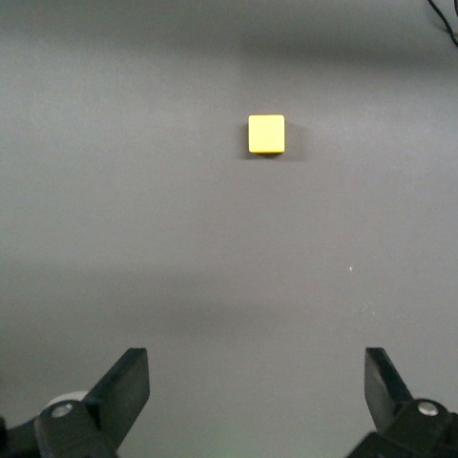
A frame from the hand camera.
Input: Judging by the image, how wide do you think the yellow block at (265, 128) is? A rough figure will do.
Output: around 0.05 meters
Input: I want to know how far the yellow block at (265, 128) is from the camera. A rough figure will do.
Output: around 0.52 meters
